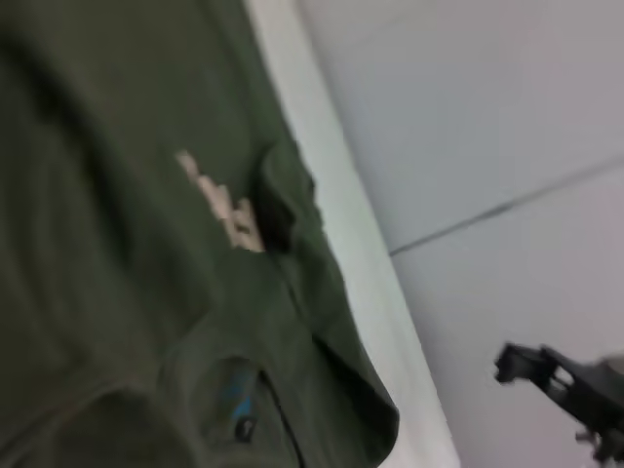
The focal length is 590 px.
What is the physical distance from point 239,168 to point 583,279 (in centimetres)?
60.2

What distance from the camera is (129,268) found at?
0.251 metres

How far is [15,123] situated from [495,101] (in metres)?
0.835

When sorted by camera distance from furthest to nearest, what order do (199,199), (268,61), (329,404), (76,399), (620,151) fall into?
(620,151)
(268,61)
(329,404)
(199,199)
(76,399)

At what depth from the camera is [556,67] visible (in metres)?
0.914

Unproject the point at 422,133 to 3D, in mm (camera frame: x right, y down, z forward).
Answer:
(192, -172, 976)

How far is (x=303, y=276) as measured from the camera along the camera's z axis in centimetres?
47.9

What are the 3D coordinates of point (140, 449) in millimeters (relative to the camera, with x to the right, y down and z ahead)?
(-59, 77, 217)

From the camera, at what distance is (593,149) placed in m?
0.877

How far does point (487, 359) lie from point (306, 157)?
42.4 centimetres

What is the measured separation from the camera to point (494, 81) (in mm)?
946

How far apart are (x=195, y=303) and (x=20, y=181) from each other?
0.087 m

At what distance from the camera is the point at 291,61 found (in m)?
0.853

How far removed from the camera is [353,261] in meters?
0.705

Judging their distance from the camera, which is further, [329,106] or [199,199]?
[329,106]

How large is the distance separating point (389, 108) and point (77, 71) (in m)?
0.796

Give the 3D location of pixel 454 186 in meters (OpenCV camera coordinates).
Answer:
(0.236, -0.081, 0.943)

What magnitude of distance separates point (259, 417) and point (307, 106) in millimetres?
567

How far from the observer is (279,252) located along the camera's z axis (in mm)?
458

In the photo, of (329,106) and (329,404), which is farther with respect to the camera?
(329,106)

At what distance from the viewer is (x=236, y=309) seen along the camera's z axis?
14.17 inches

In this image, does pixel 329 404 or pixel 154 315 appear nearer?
pixel 154 315

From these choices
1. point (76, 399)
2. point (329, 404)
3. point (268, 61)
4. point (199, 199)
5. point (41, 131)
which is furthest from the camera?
point (268, 61)
